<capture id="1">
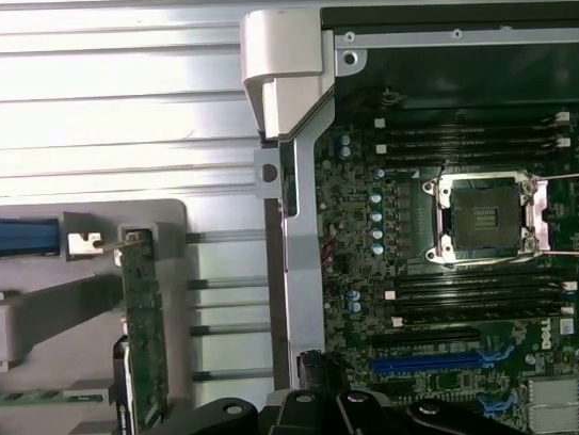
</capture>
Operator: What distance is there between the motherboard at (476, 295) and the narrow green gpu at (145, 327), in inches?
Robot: 10.2
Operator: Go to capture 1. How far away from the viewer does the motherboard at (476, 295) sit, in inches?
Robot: 13.3
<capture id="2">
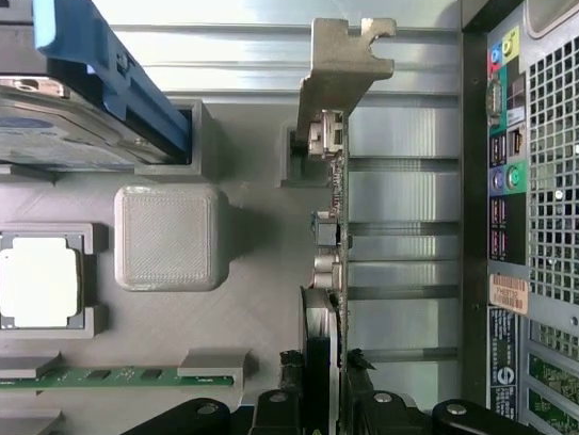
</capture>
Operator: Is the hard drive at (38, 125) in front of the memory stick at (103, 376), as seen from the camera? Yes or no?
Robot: yes
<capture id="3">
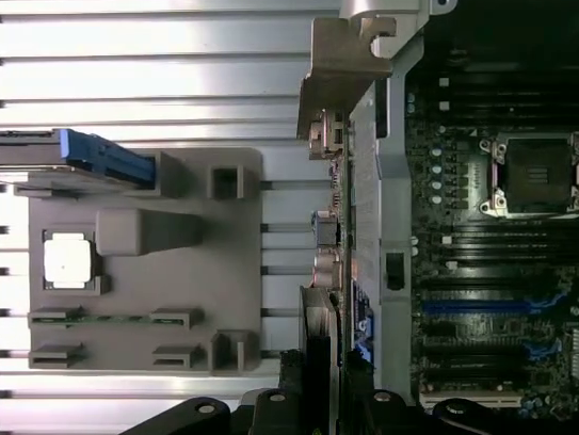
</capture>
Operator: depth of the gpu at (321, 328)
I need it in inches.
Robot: 5.4
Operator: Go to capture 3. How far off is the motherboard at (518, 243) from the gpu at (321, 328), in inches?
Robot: 11.8
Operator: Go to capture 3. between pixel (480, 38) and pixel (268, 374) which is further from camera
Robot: pixel (268, 374)
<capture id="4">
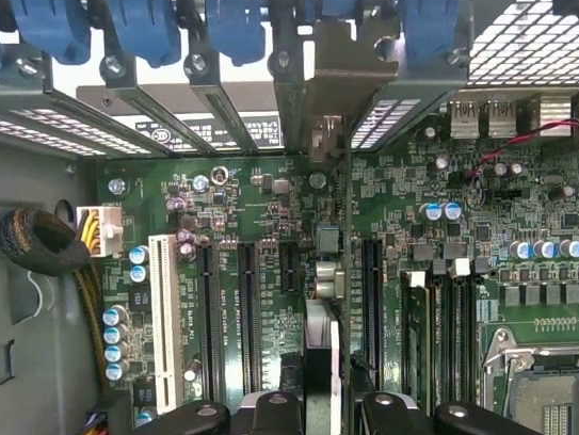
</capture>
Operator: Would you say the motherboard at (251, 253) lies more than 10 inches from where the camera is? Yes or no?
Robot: no
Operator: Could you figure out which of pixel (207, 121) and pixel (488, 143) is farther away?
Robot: pixel (488, 143)
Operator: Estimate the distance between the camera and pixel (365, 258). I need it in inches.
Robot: 8.2
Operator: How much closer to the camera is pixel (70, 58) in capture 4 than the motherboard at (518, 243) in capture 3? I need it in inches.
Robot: 10.5
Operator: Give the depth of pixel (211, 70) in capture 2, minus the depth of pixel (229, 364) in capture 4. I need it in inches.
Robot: 1.9
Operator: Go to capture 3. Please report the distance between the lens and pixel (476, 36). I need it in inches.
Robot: 11.6
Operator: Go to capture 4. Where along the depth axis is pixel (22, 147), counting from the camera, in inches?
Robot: 6.6
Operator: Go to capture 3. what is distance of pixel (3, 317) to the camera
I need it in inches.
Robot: 16.2
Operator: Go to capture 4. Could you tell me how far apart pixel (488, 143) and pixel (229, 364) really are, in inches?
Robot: 6.8
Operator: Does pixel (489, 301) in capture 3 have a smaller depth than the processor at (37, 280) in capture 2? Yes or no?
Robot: no
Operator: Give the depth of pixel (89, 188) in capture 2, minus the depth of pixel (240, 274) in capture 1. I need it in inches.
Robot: -4.3
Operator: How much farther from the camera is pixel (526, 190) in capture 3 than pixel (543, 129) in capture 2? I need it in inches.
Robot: 6.7
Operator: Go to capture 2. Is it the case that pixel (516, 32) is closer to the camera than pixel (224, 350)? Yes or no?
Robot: yes
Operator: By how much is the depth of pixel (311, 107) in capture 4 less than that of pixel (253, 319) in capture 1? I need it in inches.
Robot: 9.2
